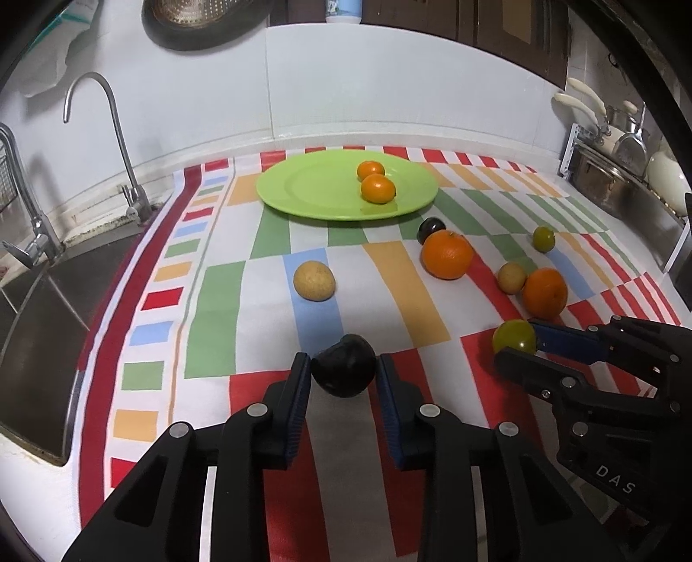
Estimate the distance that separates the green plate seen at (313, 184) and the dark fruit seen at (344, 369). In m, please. Looks like 0.265 m.
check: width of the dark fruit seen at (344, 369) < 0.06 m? yes
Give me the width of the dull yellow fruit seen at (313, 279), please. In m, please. roughly 0.028 m
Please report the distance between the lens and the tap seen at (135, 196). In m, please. Approximately 0.287 m.
